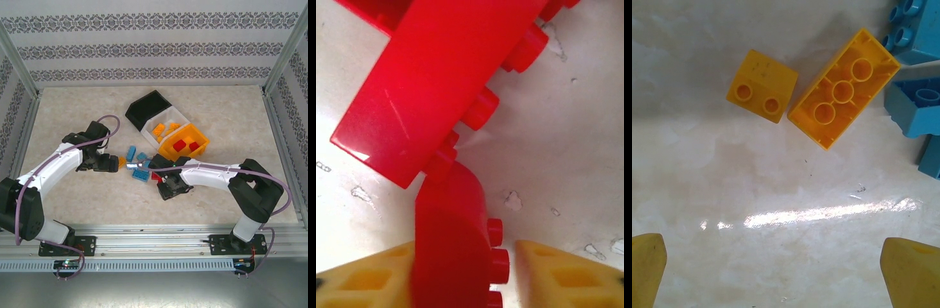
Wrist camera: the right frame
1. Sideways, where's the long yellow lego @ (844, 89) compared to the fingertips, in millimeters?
It's 40 mm right.
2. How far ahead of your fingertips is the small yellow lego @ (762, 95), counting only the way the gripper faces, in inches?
Still 2.6 in.
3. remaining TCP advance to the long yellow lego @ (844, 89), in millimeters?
About 80 mm, forward only.
